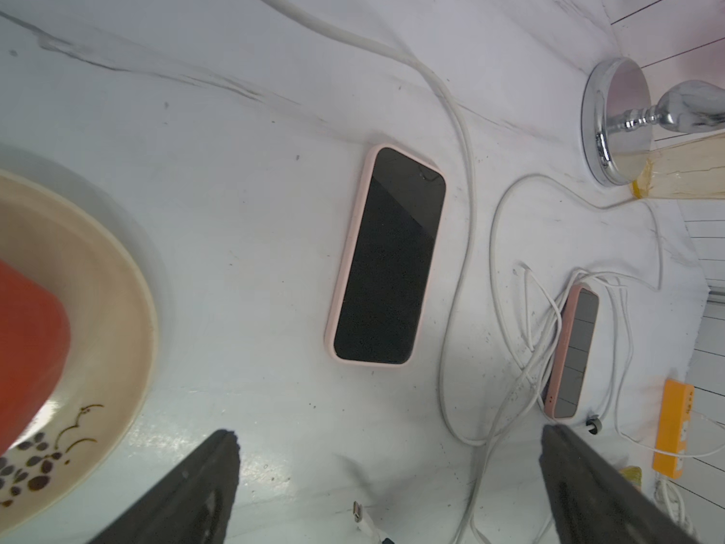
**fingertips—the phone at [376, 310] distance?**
About 14.9 centimeters straight-line.

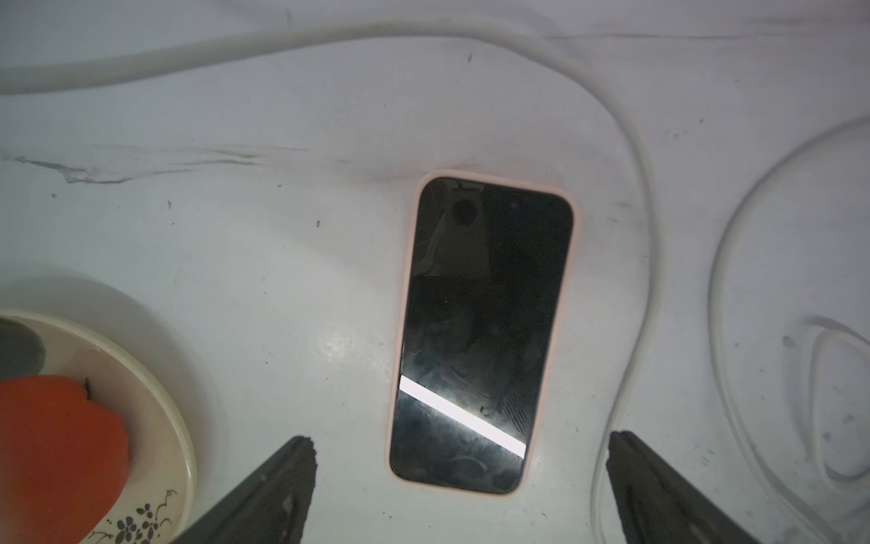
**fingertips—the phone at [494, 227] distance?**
About 8.6 centimeters straight-line.

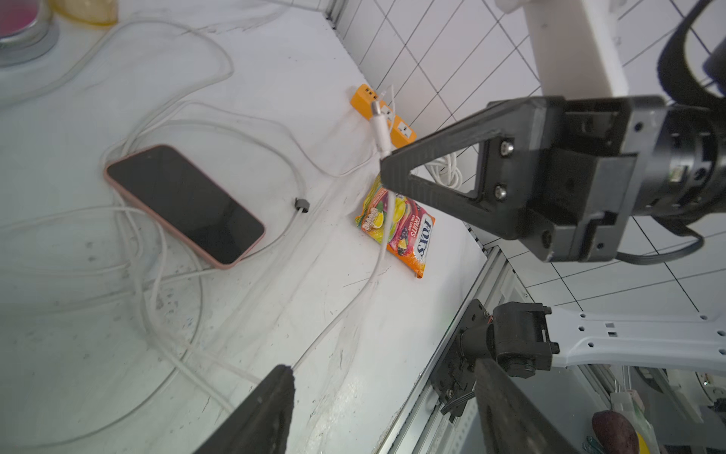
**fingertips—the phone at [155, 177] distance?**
About 30.1 centimeters straight-line.

